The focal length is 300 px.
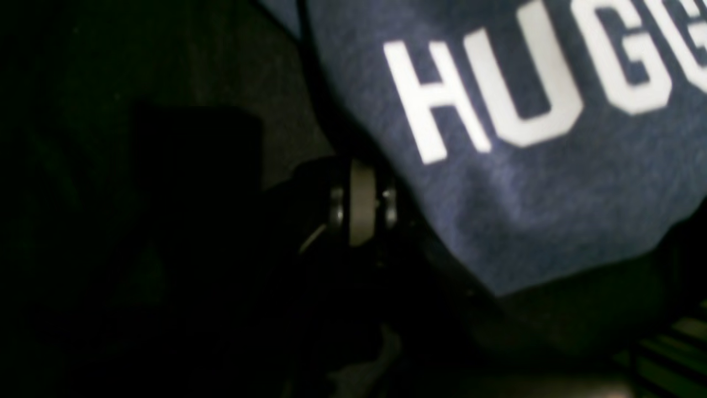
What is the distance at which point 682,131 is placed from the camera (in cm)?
13.1

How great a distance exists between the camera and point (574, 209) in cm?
12.3

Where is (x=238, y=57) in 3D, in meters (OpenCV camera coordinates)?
(-0.044, -0.053, 0.110)

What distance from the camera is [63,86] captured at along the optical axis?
102 mm

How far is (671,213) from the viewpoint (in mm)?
134

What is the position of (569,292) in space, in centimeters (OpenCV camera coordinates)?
(9.5, 4.1, 13.5)

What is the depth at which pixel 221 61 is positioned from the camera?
4.30 inches

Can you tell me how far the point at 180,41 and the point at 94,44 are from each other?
0.03 metres

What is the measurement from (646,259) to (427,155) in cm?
12.5

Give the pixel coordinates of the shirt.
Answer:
(525, 193)

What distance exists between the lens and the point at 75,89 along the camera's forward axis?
10.2 centimetres

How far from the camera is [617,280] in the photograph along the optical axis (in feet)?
0.46

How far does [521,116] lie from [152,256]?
0.499ft

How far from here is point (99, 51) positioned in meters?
0.10

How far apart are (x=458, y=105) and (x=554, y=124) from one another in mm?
44
